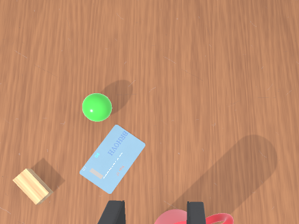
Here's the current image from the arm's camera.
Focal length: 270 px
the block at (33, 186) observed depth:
363 millimeters
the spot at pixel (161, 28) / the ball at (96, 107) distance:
173 millimeters
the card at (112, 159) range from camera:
386 millimeters
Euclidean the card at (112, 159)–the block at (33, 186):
105 millimeters
